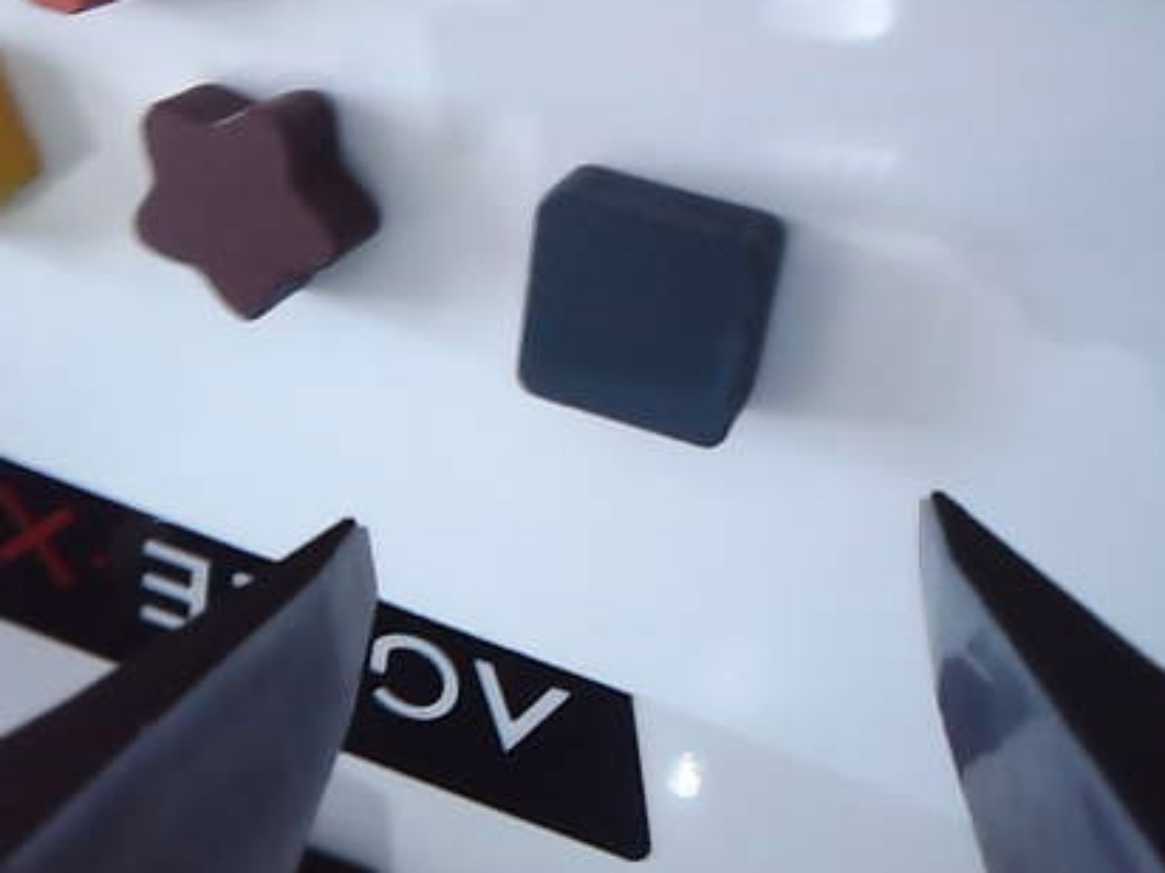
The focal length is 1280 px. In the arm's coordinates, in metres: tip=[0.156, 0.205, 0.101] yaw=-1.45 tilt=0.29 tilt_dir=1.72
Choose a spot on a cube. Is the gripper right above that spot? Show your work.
Cube: at (646, 303)
Where the gripper would land: (743, 379)
Offset right in the picture ≈ -0.014 m
Offset up in the picture ≈ 0.009 m
Picture right, in the arm's axes = (cos(yaw), sin(yaw)) = (cos(-1.45), sin(-1.45)) = (0.121, -0.993)
Picture up, in the arm's axes = (-sin(yaw), cos(yaw)) = (0.993, 0.121)
Move = offset right × picture right + offset up × picture up = -0.014 × (0.121, -0.993) + 0.009 × (0.993, 0.121) = (0.007, 0.015) m
New position = tip + move = (0.156, 0.205) + (0.007, 0.015) = (0.163, 0.220) m
Length of the move = √(0.007² + 0.015²) = 0.017 m
Lined up (within 0.02 m)? 0.017 < 0.02, so yes
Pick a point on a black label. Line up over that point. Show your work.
Black label: at (533, 761)
Where the gripper would land: (743, 379)
Offset right in the picture ≈ -0.051 m
Offset up in the picture ≈ -0.137 m
Picture right, in the arm's axes = (cos(yaw), sin(yaw)) = (cos(-1.45), sin(-1.45)) = (0.121, -0.993)
Picture up, in the arm's axes = (-sin(yaw), cos(yaw)) = (0.993, 0.121)
Move = offset right × picture right + offset up × picture up = -0.051 × (0.121, -0.993) + (-0.137) × (0.993, 0.121) = (-0.142, 0.034) m
New position = tip + move = (0.156, 0.205) + (-0.142, 0.034) = (0.014, 0.239) m
Length of the move = √((-0.142)² + 0.034²) = 0.146 m
Lined up already (within 0.02 m)? 0.146 ≥ 0.02, so no
